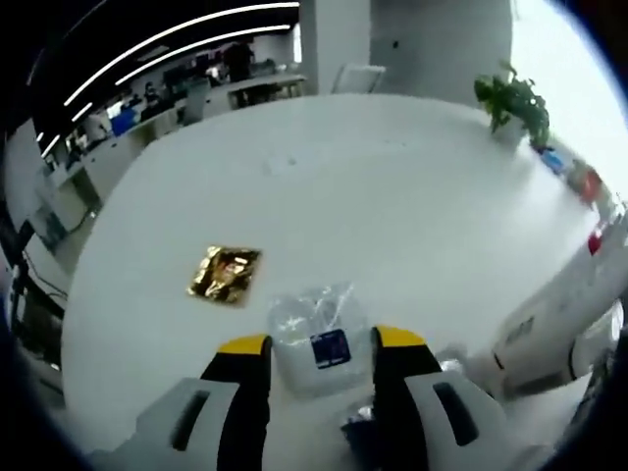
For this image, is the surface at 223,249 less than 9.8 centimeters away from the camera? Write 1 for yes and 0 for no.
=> 0
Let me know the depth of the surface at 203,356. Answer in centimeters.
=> Maybe 13.3 centimeters.
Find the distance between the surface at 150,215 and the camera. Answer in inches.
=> That's 10.3 inches.
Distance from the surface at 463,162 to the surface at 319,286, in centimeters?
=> It's about 38.9 centimeters.
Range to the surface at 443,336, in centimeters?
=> Maybe 13.7 centimeters.
